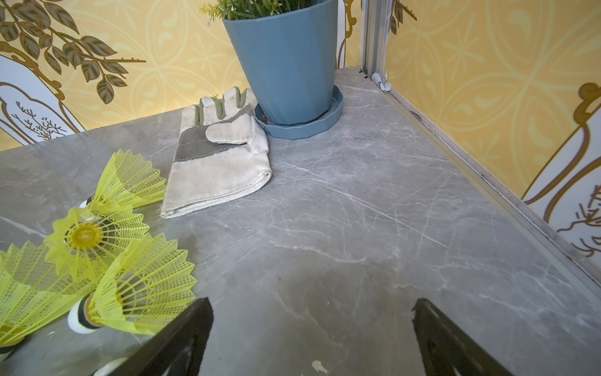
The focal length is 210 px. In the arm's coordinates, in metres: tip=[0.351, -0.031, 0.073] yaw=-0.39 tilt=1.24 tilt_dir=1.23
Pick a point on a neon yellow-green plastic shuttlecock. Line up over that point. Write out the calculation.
Neon yellow-green plastic shuttlecock: pixel (130, 184)
Going straight down, the gripper lands at: (321, 345)
Gap right in the picture ≈ -0.195 m
Gap up in the picture ≈ 0.127 m
Picture right, in the arm's axes = (cos(yaw), sin(yaw)) = (cos(-0.39), sin(-0.39)) = (0.925, -0.380)
Picture up, in the arm's axes = (-sin(yaw), cos(yaw)) = (0.380, 0.925)
Move = gap right · picture right + gap up · picture up = -0.195 · (0.925, -0.380) + 0.127 · (0.380, 0.925) = (-0.132, 0.192) m
Goal = tip + move = (0.351, -0.031) + (-0.132, 0.192) = (0.219, 0.161) m
Length of the move = √((-0.132)² + 0.192²) = 0.233 m
Lined up already (within 0.02 m)? 0.233 ≥ 0.02, so no
